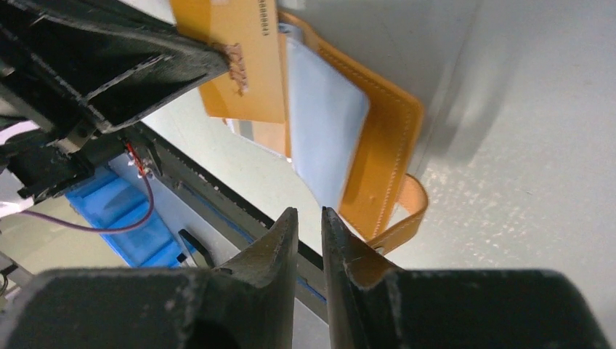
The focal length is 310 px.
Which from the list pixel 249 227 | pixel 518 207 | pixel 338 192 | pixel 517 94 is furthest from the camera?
pixel 249 227

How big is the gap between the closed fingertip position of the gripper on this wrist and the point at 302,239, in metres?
0.161

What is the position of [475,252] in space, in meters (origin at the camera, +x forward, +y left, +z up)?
(0.168, -0.089, -0.041)

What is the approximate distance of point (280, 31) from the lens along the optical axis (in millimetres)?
157

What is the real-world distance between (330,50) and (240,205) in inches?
9.56

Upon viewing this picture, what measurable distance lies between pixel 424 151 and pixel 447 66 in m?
0.043

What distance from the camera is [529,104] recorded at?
0.110m

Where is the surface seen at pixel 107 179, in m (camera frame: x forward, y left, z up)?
(0.738, 0.484, -0.009)

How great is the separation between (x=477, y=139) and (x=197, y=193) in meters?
0.370

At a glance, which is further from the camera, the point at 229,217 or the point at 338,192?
the point at 229,217

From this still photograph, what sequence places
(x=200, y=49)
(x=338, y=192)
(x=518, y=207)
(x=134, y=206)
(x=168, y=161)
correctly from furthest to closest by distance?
(x=134, y=206), (x=168, y=161), (x=338, y=192), (x=200, y=49), (x=518, y=207)

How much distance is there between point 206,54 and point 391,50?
0.317ft

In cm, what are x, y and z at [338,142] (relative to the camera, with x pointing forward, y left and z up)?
(16.7, -1.5, 1.8)

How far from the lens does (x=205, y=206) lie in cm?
43.0

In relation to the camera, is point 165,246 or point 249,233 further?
point 165,246

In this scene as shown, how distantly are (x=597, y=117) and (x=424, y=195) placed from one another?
0.248ft

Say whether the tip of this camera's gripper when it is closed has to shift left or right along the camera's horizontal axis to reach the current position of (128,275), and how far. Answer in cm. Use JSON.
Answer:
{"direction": "left", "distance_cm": 2.0}

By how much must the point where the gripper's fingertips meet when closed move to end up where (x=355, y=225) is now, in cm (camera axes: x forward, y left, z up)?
(4.5, -2.9, -1.3)

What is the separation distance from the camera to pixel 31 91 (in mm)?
162

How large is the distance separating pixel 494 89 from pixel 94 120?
0.665 feet

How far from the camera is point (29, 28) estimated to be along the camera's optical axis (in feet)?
0.493

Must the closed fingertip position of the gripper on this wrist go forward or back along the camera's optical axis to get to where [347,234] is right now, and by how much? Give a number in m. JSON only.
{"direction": "back", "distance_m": 0.044}

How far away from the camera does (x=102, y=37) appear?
0.517 ft

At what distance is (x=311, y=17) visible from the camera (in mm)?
147

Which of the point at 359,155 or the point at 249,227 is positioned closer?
the point at 359,155

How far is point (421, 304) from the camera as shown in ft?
0.106

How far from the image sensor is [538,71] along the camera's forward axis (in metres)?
0.102
